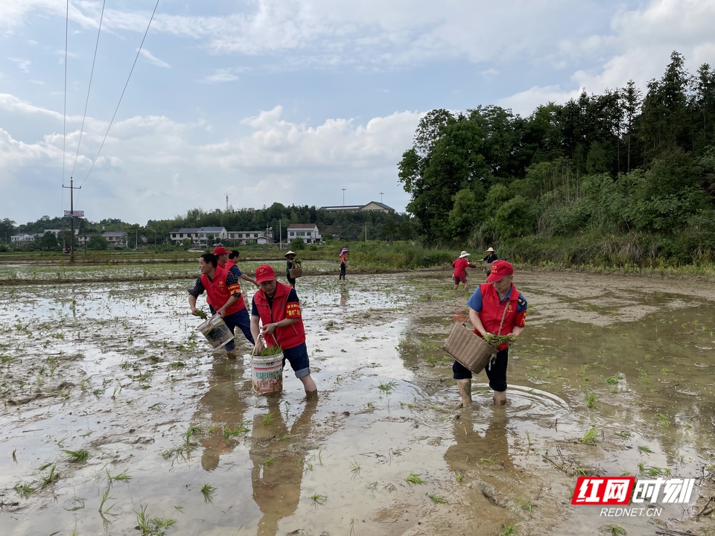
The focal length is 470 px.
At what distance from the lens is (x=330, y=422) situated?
5.21m

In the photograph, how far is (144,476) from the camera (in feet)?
13.3

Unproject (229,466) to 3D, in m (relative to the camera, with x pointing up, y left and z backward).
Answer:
(-1.77, 1.14, -4.22)

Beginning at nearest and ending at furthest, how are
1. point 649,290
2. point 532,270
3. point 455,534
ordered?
point 455,534 → point 649,290 → point 532,270

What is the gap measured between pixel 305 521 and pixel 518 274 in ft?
77.1

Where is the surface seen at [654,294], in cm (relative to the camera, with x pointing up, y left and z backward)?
(-86, -962, -1538)

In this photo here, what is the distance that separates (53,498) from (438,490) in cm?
304

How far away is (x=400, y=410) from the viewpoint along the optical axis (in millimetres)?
5531

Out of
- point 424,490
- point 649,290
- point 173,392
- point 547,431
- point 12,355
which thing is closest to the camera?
point 424,490

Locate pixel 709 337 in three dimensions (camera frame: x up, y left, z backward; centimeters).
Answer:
(-130, -657, -887)

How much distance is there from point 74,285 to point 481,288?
2143cm

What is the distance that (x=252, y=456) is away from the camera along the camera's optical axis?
4414mm

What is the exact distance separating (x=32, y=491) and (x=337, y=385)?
3.58 meters

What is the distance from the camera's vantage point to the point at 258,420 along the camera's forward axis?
5.29 metres

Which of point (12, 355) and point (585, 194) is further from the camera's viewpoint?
point (585, 194)

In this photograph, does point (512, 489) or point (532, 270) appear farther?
point (532, 270)

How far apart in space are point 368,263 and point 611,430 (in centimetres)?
2927

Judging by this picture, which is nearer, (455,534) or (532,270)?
(455,534)

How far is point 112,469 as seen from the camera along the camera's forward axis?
418 centimetres

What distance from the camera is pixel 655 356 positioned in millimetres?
7559

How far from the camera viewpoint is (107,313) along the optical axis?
43.9 feet

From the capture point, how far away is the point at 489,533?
10.5ft

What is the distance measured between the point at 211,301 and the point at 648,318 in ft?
31.8
